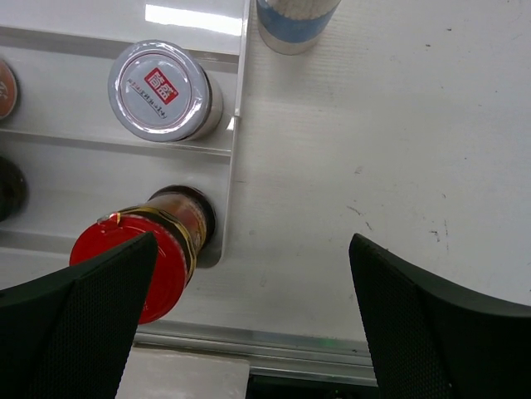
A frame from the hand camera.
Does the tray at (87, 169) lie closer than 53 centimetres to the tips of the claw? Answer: Yes.
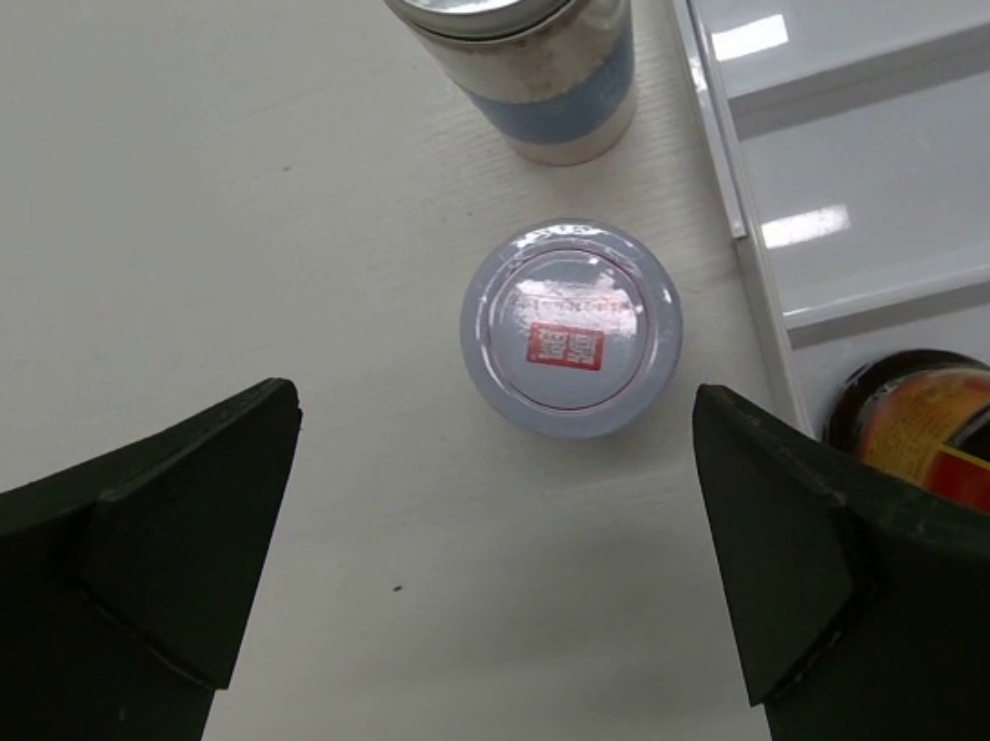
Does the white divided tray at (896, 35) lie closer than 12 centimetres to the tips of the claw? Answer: No.
